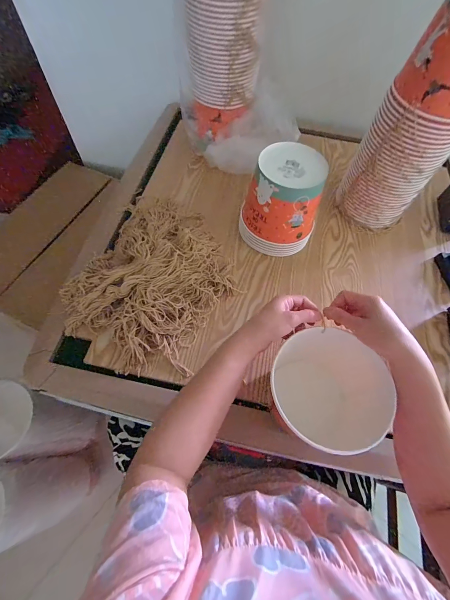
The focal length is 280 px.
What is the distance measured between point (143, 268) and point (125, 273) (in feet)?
0.12

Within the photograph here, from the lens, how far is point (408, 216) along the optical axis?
27.57 inches

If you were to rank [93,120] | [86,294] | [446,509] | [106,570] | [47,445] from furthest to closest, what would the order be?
1. [93,120]
2. [47,445]
3. [86,294]
4. [446,509]
5. [106,570]

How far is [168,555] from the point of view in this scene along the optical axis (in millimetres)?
230

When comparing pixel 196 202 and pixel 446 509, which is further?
pixel 196 202

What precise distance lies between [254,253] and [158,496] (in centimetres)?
47.5

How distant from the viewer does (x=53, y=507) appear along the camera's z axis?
714 millimetres

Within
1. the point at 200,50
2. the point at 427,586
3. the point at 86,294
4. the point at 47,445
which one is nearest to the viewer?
the point at 427,586

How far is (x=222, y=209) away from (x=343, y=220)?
296 mm

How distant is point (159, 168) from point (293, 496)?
0.77 metres

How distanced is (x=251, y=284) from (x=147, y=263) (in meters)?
0.21

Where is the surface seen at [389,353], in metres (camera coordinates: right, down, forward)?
(0.216, 0.071, 0.369)

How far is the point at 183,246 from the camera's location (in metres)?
0.56

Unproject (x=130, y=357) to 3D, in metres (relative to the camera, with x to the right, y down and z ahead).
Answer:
(-0.166, 0.102, 0.494)

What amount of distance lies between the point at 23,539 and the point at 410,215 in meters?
1.19

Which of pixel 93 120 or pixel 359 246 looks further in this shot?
pixel 93 120

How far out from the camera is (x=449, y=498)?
13.22 inches

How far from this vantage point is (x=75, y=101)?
3.454 ft

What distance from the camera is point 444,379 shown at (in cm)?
51.2

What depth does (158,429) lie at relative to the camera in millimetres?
364

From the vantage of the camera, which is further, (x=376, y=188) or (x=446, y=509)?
(x=376, y=188)

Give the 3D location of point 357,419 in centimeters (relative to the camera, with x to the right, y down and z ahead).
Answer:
(22.4, 20.1, 47.3)

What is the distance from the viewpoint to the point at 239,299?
57.1 cm
